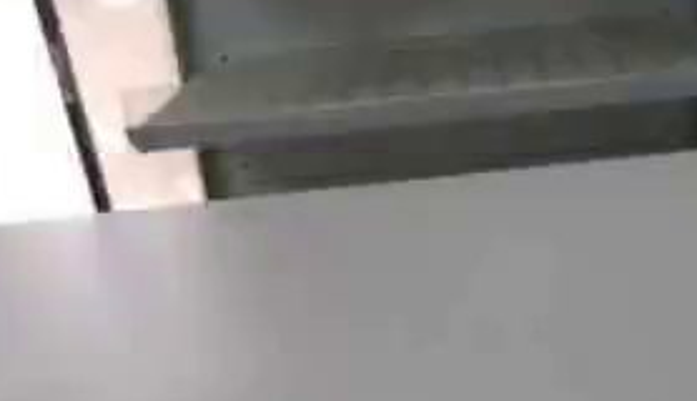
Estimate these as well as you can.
1. What's the camera's distance to point <347, 149>? Tell me briefly.
The camera is separated from point <347, 149> by 157 centimetres.
2. what depth is point <540, 51> at
Tell me briefly.
The camera sees point <540, 51> at a depth of 132 centimetres.
3. What's the camera's distance to point <94, 372>? Tell me briefly.
Looking through the camera, point <94, 372> is about 44 centimetres away.
4. How far apart, point to point, are point <94, 372> and point <419, 53>? Answer in a sentence.
The segment joining point <94, 372> and point <419, 53> has a length of 105 centimetres.
5. Depth of point <206, 81> from the viewer? Tell me briefly.
The image puts point <206, 81> at a depth of 146 centimetres.
6. Give me the depth of point <419, 53>. Answer in a sentence.
From the look of it, point <419, 53> is 141 centimetres from the camera.
7. Point <267, 254> nearer to the lens than point <540, 86>?
Yes.
8. Determine the distance from point <347, 149> to point <267, 254>. Tell me briefly.
Straight-line distance, point <347, 149> to point <267, 254>: 103 centimetres.
